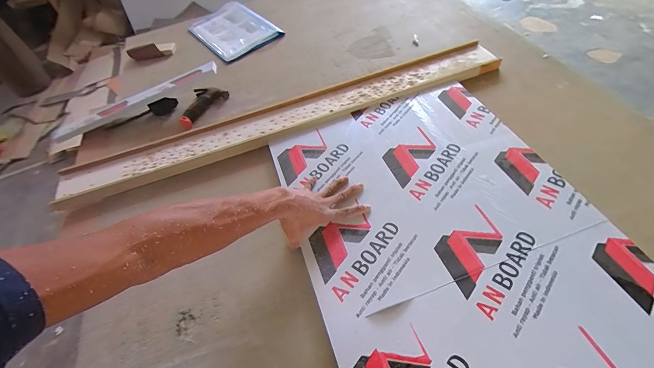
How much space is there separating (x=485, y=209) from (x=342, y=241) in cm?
27.3

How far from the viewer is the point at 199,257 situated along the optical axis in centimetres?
39.4

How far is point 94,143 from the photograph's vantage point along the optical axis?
843 mm

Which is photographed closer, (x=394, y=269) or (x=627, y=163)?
(x=394, y=269)

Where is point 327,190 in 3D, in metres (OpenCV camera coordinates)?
(0.002, 0.014, 0.635)

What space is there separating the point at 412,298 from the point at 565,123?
527 millimetres

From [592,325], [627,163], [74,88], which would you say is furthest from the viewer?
[74,88]

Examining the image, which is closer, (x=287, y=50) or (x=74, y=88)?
(x=287, y=50)

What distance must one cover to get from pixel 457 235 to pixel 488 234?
2.06 inches

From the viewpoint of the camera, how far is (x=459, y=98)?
29.51 inches

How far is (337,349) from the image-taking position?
473 millimetres

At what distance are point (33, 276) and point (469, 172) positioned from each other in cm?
65.1

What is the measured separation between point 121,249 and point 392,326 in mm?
383

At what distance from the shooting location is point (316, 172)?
26.86 inches

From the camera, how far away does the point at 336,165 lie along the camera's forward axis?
69.0 centimetres

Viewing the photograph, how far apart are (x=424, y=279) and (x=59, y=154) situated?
2.454m

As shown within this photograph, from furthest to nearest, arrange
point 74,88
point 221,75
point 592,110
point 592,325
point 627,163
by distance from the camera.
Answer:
point 74,88 > point 221,75 > point 592,110 > point 627,163 > point 592,325

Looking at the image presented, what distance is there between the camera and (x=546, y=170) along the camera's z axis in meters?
0.604

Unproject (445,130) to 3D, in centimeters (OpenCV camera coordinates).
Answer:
(26.9, -12.0, 69.6)

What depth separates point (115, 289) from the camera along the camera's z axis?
11.50 inches

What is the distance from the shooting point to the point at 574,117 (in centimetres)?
68.2

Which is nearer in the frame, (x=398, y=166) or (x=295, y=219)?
(x=295, y=219)

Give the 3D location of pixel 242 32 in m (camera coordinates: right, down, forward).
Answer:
(-0.297, -0.531, 1.080)
